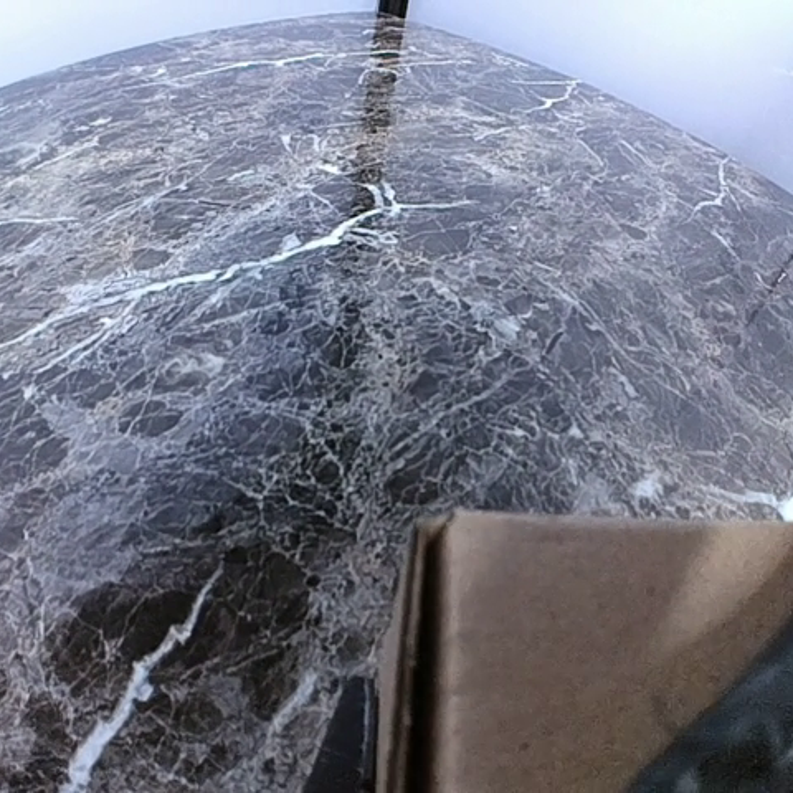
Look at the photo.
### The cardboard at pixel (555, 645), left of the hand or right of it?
Right.

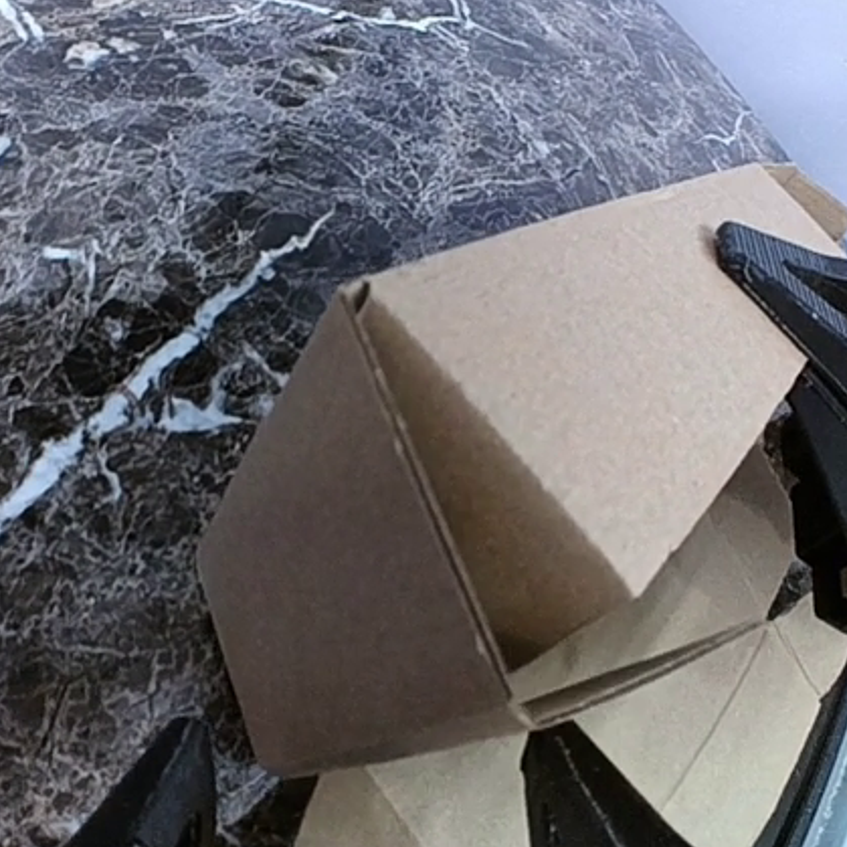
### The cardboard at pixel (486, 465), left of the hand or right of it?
Right.

